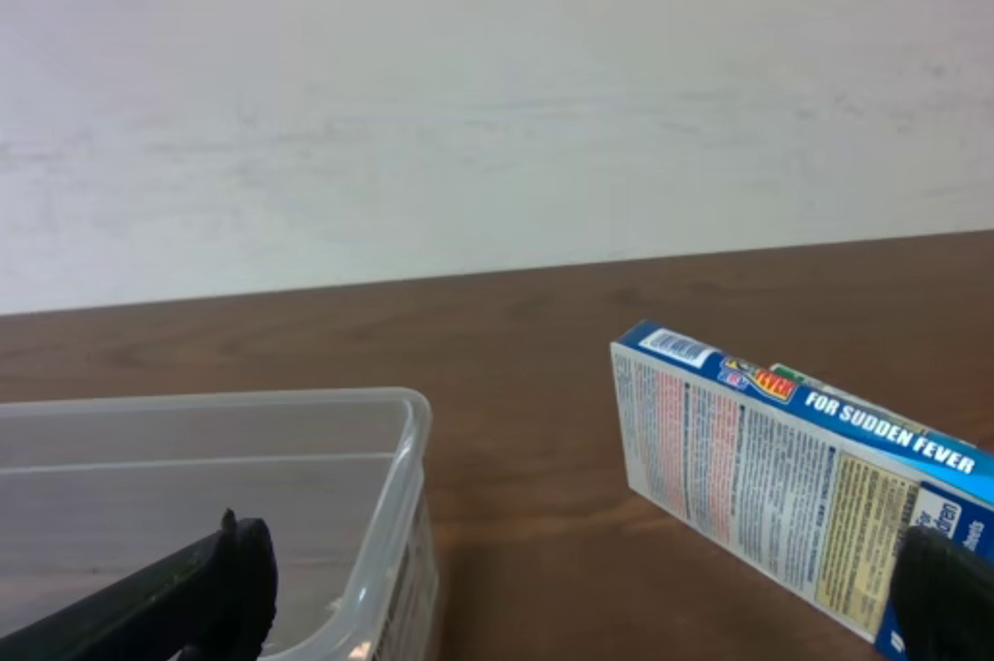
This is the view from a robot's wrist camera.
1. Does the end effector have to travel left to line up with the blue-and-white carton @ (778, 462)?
no
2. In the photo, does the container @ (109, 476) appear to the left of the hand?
yes
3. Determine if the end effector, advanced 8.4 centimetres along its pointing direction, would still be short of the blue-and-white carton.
yes
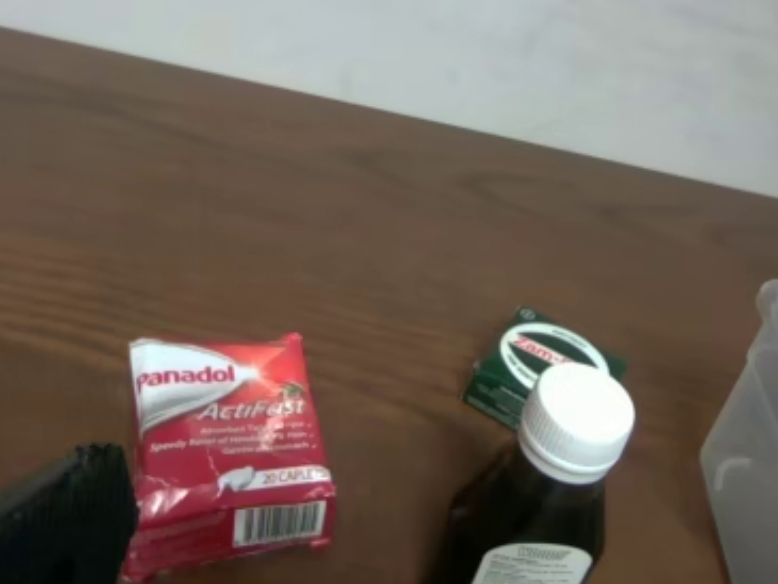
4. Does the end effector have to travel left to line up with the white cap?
no
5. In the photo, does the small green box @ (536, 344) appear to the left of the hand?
no
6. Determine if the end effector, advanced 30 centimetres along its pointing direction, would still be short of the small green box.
no
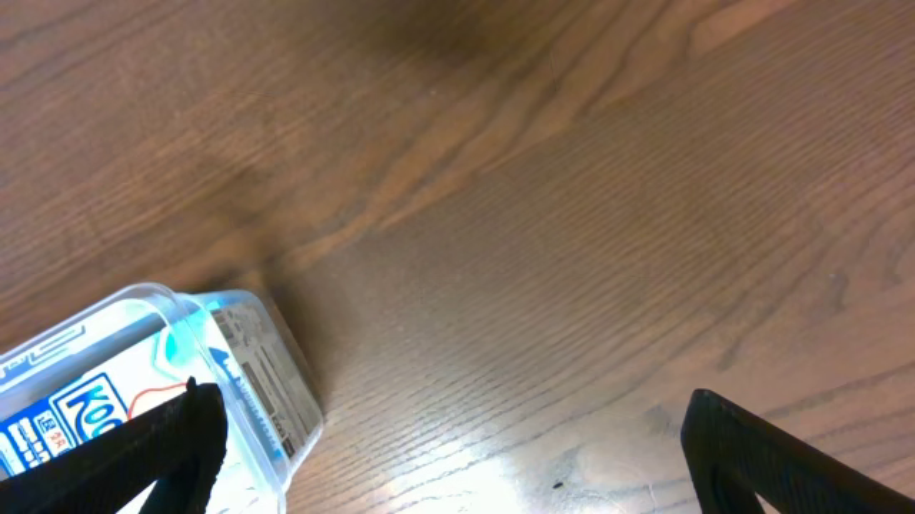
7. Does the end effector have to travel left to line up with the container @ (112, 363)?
yes
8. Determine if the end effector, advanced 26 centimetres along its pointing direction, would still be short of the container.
no
